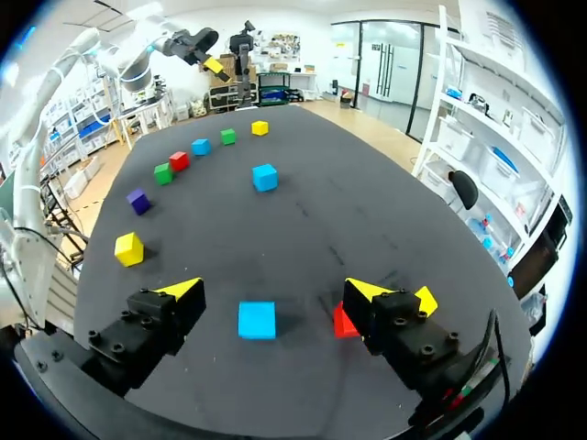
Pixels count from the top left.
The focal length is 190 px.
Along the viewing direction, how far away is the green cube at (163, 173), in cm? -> 31.8 cm
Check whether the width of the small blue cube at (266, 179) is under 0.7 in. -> no
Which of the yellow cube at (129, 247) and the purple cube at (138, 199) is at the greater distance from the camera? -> the purple cube
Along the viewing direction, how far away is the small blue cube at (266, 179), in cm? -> 29.7 cm
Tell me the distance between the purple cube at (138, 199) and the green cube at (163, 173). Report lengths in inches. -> 3.3 in
